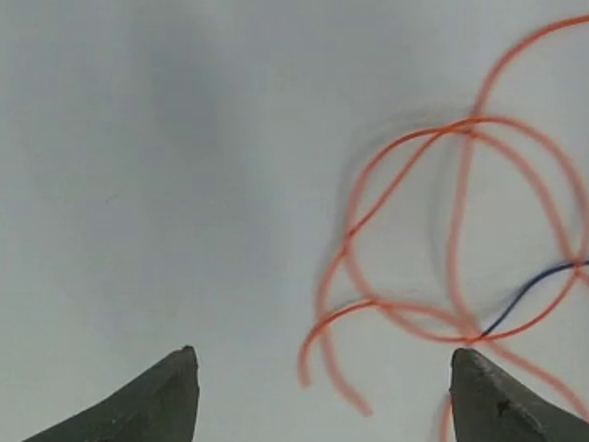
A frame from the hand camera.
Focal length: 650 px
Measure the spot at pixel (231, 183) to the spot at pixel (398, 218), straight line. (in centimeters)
6.8
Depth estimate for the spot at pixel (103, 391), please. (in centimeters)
27.6
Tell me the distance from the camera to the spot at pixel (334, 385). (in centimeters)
27.3
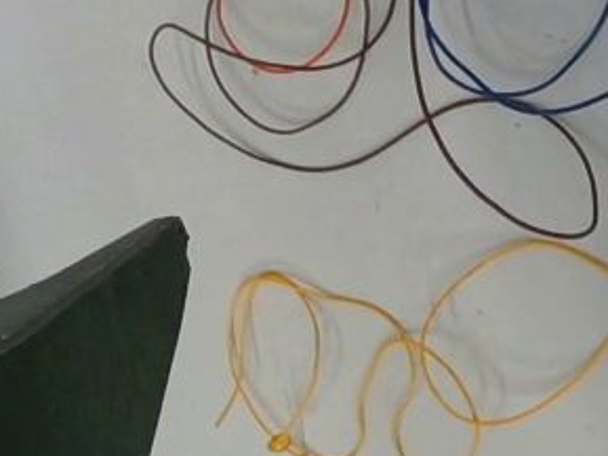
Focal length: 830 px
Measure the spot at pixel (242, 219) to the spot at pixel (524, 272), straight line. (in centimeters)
14.7
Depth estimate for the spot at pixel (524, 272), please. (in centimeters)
32.7
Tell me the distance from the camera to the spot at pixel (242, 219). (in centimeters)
41.2
